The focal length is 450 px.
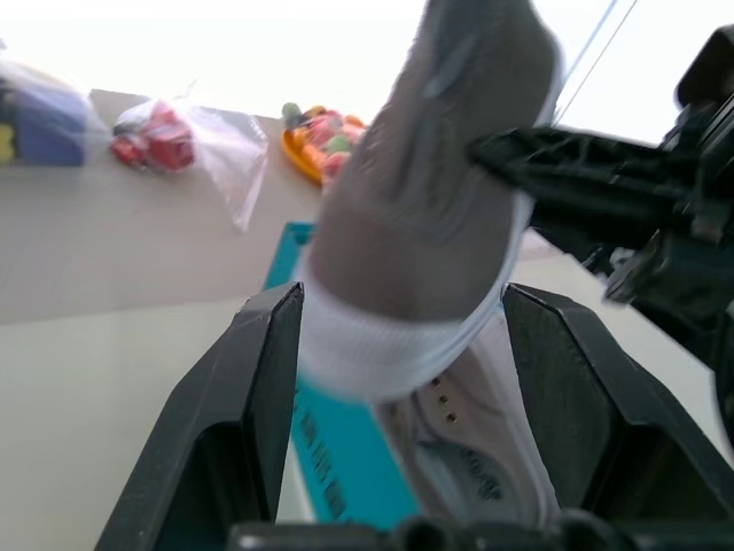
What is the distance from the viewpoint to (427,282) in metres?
0.142

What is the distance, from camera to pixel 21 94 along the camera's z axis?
1.123ft

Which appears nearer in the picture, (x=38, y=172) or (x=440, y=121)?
(x=440, y=121)

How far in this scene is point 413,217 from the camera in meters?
0.145

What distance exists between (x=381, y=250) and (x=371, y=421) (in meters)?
0.097

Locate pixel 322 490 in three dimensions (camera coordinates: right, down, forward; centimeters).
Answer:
(-2.2, 11.3, 23.5)

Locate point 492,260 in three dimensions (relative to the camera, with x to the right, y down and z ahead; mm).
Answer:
(41, -5, 144)

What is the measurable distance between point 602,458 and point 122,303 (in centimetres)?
30.8

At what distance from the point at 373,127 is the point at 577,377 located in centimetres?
10.9

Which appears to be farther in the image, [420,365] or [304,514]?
[304,514]

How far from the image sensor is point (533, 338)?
8.9cm

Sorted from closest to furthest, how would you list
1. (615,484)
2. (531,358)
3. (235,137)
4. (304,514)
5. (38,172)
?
(615,484)
(531,358)
(304,514)
(38,172)
(235,137)

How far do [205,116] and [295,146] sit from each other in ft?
0.453

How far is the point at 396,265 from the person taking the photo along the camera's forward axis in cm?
14.3

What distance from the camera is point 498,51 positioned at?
0.152 m

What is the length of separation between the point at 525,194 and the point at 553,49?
0.057 meters

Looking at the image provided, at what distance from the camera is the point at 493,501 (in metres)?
0.229

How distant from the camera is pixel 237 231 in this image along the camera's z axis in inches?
16.13

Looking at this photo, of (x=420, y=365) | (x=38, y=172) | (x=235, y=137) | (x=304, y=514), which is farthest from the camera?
(x=235, y=137)

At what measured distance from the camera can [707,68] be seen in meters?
0.173

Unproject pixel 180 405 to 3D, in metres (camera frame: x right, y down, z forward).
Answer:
(-0.026, 0.018, 0.063)

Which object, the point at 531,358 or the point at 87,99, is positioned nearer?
the point at 531,358

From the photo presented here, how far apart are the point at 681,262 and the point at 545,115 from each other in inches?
2.62
